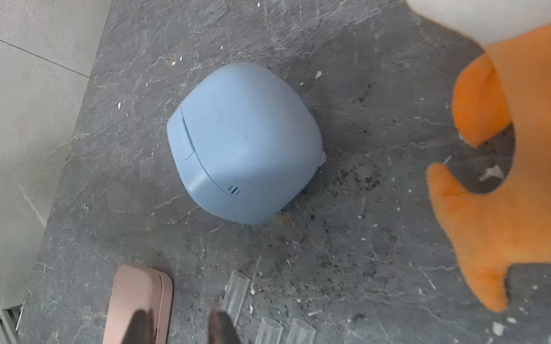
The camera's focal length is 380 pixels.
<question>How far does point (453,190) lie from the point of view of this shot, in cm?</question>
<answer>23.2</answer>
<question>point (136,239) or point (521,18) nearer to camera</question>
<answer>point (521,18)</answer>
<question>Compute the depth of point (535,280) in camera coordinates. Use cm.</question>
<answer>22.7</answer>
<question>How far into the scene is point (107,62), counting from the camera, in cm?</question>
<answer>58.7</answer>
